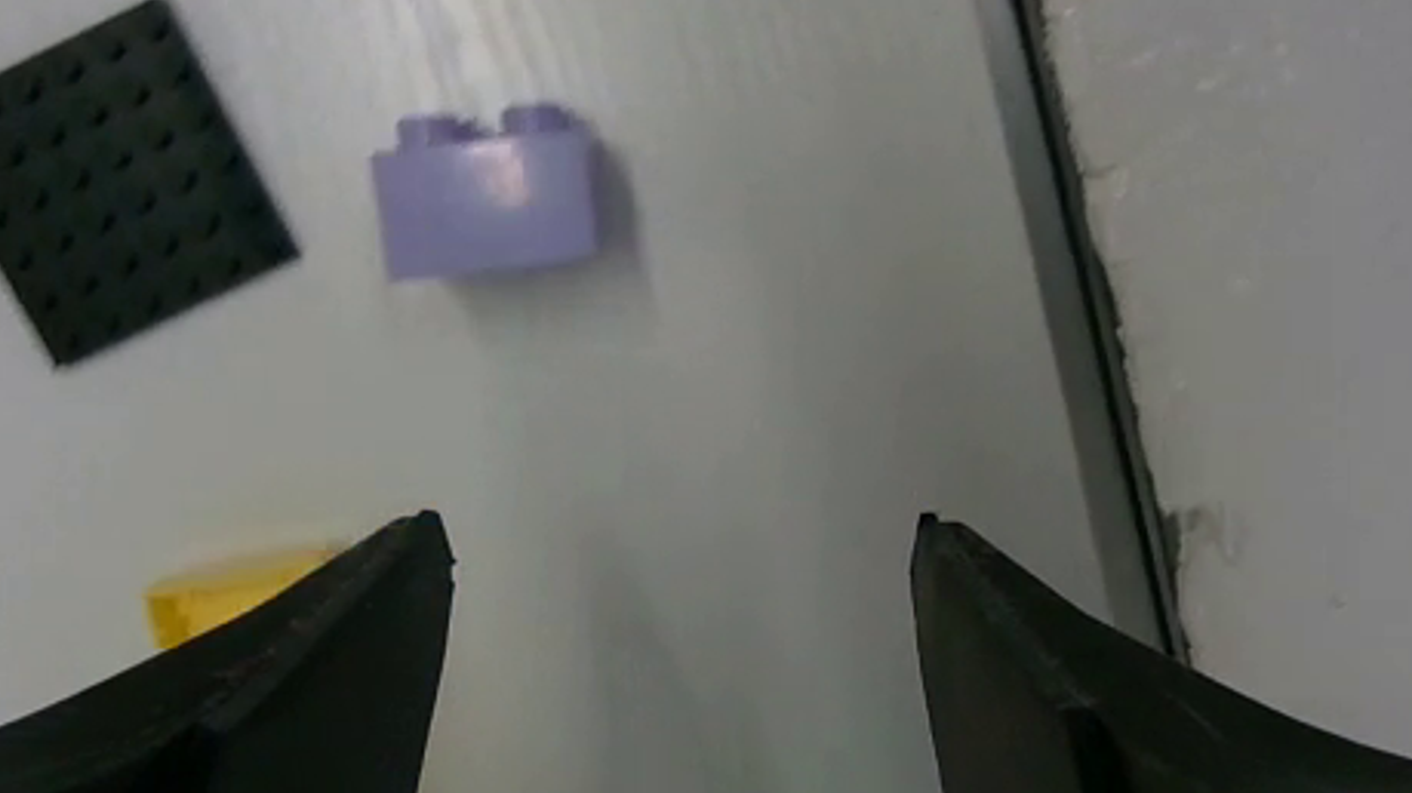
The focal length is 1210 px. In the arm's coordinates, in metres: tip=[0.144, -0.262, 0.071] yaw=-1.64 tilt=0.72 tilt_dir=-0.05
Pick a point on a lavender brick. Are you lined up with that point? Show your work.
Lavender brick: pixel (493, 198)
Where the gripper would land if it went straight down: (697, 448)
Offset right in the picture ≈ -0.028 m
Offset up in the picture ≈ 0.044 m
Picture right, in the arm's axes = (cos(yaw), sin(yaw)) = (cos(-1.64), sin(-1.64)) = (-0.069, -0.998)
Picture up, in the arm's axes = (-sin(yaw), cos(yaw)) = (0.998, -0.069)
Move = offset right * picture right + offset up * picture up = -0.028 * (-0.069, -0.998) + 0.044 * (0.998, -0.069) = (0.046, 0.025) m
Goal = tip + move = (0.144, -0.262) + (0.046, 0.025) = (0.190, -0.237) m
Distance to move = sqrt(0.046^2 + 0.025^2) = 0.052 m
Lined up (within 0.02 m)? 0.052 >= 0.02, so no
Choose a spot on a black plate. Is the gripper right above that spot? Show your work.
Black plate: pixel (106, 176)
Where the gripper would land if it went straight down: (697, 448)
Offset right in the picture ≈ -0.100 m
Offset up in the picture ≈ 0.049 m
Picture right, in the arm's axes = (cos(yaw), sin(yaw)) = (cos(-1.64), sin(-1.64)) = (-0.069, -0.998)
Picture up, in the arm's axes = (-sin(yaw), cos(yaw)) = (0.998, -0.069)
Move = offset right * picture right + offset up * picture up = -0.100 * (-0.069, -0.998) + 0.049 * (0.998, -0.069) = (0.056, 0.096) m
Goal = tip + move = (0.144, -0.262) + (0.056, 0.096) = (0.200, -0.166) m
Distance to move = sqrt(0.056^2 + 0.096^2) = 0.111 m
Lined up (within 0.02 m)? 0.111 >= 0.02, so no
